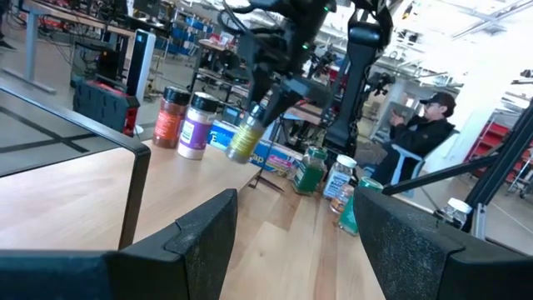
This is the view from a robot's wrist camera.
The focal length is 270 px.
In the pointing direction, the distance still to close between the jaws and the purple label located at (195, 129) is 34.3 cm.
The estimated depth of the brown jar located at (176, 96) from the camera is 44.8 cm.
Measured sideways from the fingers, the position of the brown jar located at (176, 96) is 16.3 cm to the left.
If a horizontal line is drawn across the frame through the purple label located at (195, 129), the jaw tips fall below it.
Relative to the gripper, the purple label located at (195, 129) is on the left.
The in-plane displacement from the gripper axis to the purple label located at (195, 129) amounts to 13.4 cm to the left and 6.3 cm down.
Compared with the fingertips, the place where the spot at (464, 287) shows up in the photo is lower.
